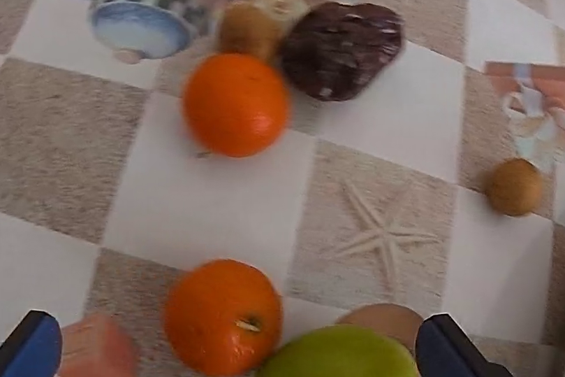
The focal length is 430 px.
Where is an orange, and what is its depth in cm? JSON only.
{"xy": [223, 317], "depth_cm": 11.5}
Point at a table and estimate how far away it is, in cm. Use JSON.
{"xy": [5, 117], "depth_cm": 14.6}
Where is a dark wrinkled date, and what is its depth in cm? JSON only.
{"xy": [343, 50], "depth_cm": 13.6}
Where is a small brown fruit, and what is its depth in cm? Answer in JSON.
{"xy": [515, 188], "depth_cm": 14.7}
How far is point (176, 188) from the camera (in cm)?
14.9
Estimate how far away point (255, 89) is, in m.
0.13
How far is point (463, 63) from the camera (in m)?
0.18
